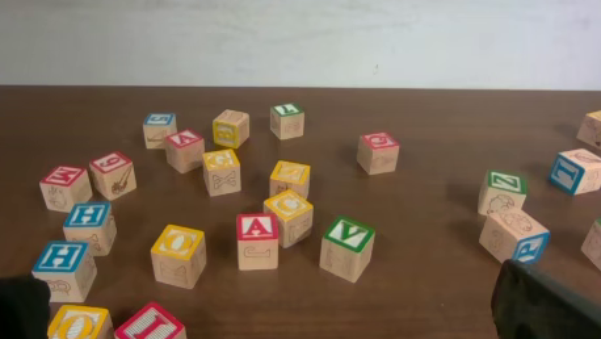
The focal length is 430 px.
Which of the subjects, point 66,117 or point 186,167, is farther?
point 66,117

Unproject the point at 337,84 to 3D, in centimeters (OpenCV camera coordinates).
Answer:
(5.3, -12.3, 62.0)

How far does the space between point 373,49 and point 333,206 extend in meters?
0.290

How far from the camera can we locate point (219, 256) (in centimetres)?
33.7

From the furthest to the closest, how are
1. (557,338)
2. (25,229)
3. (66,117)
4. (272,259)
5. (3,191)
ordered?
(66,117), (3,191), (25,229), (272,259), (557,338)

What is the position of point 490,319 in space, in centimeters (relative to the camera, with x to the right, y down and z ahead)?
(3.9, 3.1, 9.4)

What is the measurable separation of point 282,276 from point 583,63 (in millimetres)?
555

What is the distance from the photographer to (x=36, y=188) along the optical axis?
391mm

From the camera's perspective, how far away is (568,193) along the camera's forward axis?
433 mm

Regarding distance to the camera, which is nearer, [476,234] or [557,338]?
[557,338]

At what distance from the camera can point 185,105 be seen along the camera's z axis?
1.825ft

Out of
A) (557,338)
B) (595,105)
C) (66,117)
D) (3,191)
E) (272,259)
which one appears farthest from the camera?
(595,105)

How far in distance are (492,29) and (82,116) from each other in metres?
0.556

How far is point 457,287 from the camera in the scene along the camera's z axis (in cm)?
32.8

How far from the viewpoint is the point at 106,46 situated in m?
0.564

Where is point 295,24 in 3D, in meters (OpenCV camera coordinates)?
(-0.007, -0.196, 0.566)

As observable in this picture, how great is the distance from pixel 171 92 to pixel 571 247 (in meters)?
0.488

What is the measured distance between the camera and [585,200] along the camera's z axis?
1.393 ft

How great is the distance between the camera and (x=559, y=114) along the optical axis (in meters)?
0.579

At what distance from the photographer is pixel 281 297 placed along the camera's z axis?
12.14 inches

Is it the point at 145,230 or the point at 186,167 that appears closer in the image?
the point at 145,230

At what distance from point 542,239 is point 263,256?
21.0 centimetres

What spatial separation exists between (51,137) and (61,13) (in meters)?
0.187
